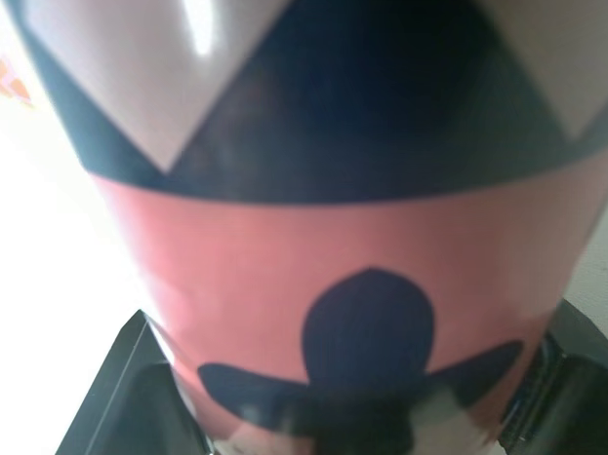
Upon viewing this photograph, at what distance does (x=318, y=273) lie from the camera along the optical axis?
0.04m

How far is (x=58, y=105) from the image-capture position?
45mm

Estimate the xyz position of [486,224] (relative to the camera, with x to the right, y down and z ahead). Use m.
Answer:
(0.021, 0.000, 0.044)

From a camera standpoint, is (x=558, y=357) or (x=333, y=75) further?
(x=558, y=357)

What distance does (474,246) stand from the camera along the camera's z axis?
4.6 cm

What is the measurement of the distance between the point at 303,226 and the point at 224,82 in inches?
0.66

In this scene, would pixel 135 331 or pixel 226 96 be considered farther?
pixel 135 331

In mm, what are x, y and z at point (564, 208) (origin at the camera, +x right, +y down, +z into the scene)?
(33, -2, 48)

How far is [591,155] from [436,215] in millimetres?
21

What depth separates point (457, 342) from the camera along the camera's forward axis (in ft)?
0.18

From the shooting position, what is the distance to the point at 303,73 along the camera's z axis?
0.04 metres

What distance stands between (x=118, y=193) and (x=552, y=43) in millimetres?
50

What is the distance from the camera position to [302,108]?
36 mm

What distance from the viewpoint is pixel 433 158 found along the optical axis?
39 mm

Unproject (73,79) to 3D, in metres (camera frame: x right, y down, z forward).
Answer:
(-0.025, -0.016, 0.041)

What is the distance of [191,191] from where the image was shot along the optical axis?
4.3 centimetres

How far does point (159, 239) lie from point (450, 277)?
3.7 centimetres

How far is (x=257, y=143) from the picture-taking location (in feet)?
0.12

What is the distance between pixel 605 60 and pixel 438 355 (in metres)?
0.04

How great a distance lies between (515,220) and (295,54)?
0.105ft

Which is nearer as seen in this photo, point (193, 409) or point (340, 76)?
point (340, 76)
